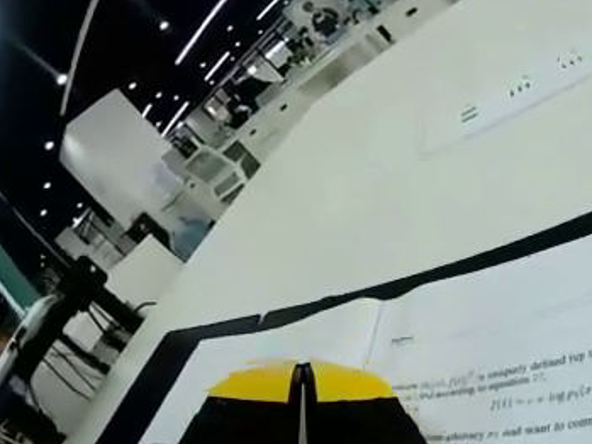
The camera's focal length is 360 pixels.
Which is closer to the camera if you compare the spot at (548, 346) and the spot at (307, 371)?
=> the spot at (548, 346)
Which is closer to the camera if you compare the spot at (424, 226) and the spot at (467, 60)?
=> the spot at (424, 226)
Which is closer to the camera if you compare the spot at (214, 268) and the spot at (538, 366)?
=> the spot at (538, 366)
